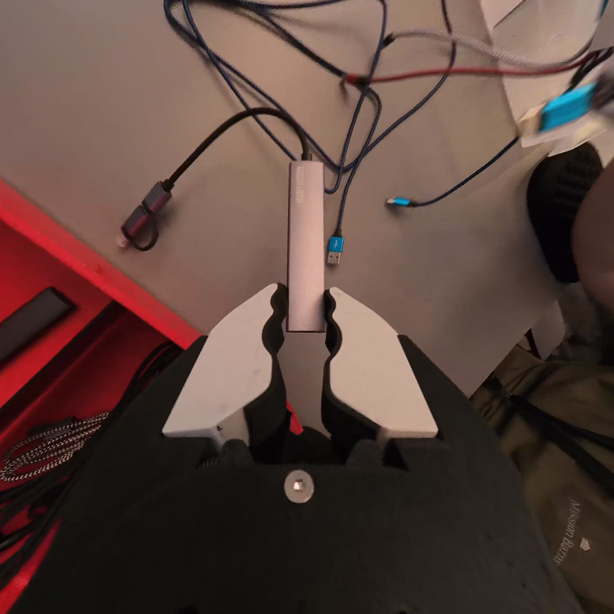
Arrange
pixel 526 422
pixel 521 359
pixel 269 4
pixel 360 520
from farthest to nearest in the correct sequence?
pixel 521 359
pixel 526 422
pixel 269 4
pixel 360 520

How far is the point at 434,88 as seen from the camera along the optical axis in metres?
0.274

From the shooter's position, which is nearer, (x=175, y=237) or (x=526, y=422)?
(x=175, y=237)

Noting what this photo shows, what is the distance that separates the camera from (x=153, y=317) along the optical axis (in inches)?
5.20

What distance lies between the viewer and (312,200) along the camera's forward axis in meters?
0.151

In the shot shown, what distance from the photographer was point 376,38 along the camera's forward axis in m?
0.247

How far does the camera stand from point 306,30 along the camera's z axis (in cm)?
22.7

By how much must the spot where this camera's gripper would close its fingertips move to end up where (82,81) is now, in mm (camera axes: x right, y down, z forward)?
(-161, -153, 41)

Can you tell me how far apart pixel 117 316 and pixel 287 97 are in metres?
0.239

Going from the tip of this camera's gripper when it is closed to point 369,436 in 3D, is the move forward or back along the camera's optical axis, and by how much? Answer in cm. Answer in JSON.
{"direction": "back", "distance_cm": 8.0}

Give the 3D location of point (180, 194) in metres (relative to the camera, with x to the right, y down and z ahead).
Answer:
(-0.106, -0.094, 0.215)

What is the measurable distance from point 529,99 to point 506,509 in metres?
0.420

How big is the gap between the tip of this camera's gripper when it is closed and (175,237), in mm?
143

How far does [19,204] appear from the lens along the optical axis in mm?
146

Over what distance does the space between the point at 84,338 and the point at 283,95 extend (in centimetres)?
25.5

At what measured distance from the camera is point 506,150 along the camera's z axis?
0.310 meters

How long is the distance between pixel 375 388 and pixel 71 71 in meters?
0.288

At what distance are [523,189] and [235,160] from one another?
36.2 centimetres

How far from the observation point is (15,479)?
0.609 feet

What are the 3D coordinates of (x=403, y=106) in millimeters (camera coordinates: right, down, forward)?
(99, -207, 266)

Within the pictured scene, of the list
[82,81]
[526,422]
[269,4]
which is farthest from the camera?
[526,422]

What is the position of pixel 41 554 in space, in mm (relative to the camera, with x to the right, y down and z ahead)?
(-193, 180, 187)

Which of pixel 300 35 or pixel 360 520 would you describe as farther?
pixel 300 35

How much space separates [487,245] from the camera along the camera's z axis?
0.331 meters

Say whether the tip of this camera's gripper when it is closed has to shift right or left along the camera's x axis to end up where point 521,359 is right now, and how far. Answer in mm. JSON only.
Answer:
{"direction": "right", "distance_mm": 365}

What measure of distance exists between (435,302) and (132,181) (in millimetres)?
331

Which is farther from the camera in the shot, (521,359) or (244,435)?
(521,359)
